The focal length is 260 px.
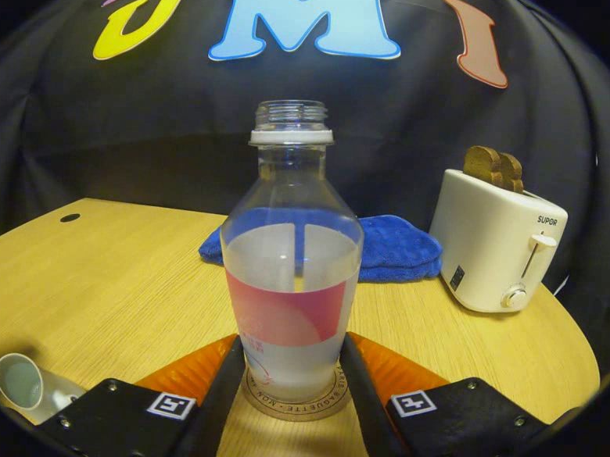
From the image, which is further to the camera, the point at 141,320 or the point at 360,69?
the point at 360,69

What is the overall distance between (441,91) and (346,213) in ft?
1.450

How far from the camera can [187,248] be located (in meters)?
0.359

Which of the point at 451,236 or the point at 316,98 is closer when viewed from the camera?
the point at 451,236

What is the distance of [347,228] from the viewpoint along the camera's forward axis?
9.3 centimetres

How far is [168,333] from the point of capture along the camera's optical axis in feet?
0.619

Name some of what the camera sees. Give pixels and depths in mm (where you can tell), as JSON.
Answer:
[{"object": "coaster", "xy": [296, 411], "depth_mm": 125}, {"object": "water bottle", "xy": [290, 273]}]

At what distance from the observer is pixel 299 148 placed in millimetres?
85

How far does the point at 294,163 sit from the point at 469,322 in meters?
0.274

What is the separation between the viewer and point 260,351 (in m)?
0.102

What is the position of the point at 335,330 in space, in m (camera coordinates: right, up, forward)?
(0.014, -0.051, 0.101)

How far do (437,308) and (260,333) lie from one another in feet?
0.775

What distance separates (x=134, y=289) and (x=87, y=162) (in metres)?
0.575

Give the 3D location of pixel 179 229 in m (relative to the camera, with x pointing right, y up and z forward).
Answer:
(-0.238, -0.001, 0.430)

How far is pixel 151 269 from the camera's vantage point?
0.289 metres

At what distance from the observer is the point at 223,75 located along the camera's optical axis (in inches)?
15.17

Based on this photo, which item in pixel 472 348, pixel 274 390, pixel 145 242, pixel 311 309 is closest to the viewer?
pixel 311 309

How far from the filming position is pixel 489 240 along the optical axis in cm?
20.8
